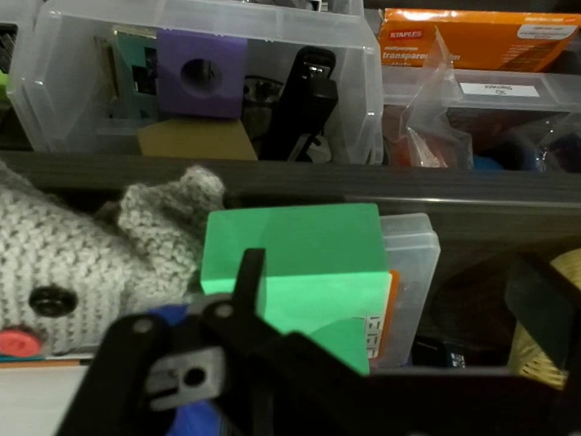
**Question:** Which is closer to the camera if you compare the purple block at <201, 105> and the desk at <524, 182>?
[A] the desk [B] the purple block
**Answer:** A

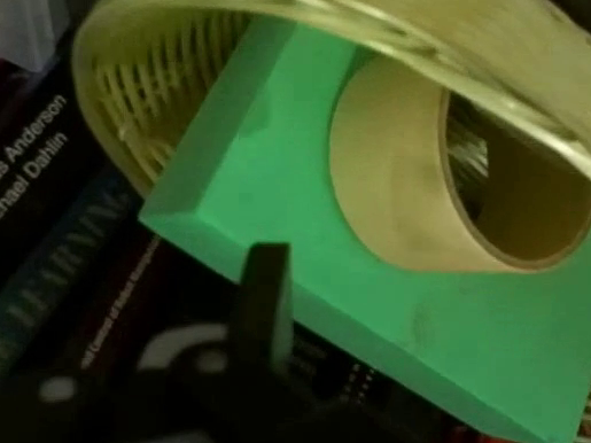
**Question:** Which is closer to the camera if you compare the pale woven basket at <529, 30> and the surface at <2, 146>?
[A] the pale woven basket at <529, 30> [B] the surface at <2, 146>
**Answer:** A

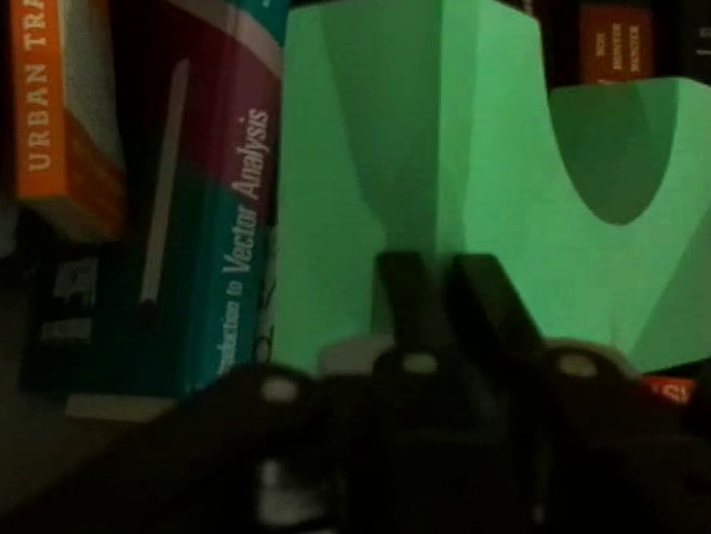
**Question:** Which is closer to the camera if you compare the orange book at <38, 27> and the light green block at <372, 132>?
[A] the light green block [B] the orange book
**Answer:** A

